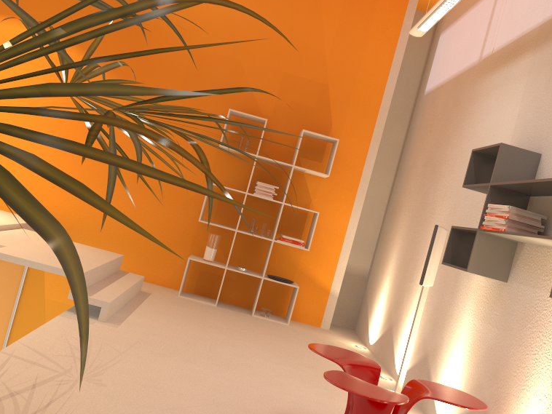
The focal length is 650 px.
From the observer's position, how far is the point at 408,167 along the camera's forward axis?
22.9 feet

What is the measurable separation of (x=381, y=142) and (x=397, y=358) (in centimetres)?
294

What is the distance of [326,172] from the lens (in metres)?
6.89

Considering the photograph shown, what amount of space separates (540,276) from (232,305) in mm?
4076

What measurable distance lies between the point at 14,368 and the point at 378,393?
181cm

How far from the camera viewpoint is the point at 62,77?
694 cm

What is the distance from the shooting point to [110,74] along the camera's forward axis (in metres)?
6.96

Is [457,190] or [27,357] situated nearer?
[27,357]

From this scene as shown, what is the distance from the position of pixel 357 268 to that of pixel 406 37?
2687 millimetres

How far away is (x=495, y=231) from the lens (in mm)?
3527

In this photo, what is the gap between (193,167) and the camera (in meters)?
7.01

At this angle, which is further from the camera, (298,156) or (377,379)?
(298,156)

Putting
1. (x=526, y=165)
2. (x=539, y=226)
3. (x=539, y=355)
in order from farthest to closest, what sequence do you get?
(x=526, y=165)
(x=539, y=226)
(x=539, y=355)

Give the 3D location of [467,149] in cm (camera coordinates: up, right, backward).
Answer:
(46, 154, -517)

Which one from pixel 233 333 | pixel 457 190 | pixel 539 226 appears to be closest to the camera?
pixel 539 226

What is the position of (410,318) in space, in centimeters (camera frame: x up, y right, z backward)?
(-95, 114, -547)

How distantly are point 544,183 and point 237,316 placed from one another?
3.83 m

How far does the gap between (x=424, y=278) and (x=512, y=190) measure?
3.57 ft

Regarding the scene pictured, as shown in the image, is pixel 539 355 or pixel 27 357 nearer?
pixel 539 355

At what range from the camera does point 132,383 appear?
3513 millimetres

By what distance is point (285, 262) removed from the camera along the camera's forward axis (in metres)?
7.07

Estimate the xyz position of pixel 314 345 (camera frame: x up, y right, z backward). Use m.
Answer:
(-0.76, 0.21, -3.54)

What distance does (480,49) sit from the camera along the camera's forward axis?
18.2 ft
